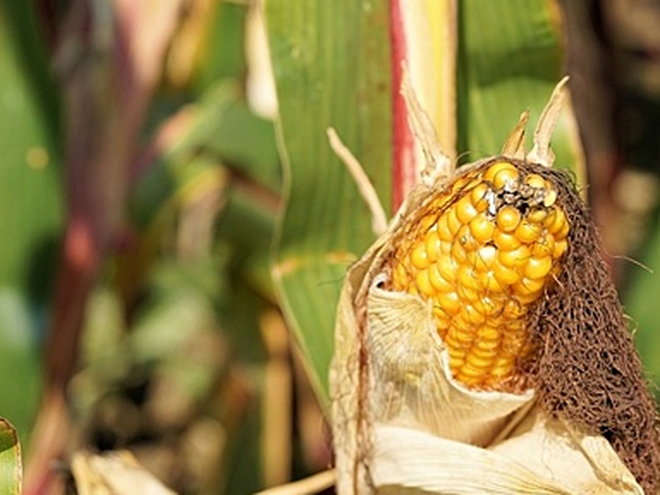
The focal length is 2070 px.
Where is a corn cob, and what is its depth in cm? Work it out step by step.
Position in the image: (483, 263)
Opposite edges: (463, 382), (502, 157)
Size in the image = sqrt((502 - 463)^2 + (382 - 157)^2) = 228 px
Actual size ≈ 6.2 cm
Distance = focal length * actual size / size in the image = 2070 * 6.2 / 228 = 56.3 cm
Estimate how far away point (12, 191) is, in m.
0.783
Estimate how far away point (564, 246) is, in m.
0.561
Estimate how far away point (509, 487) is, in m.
0.575
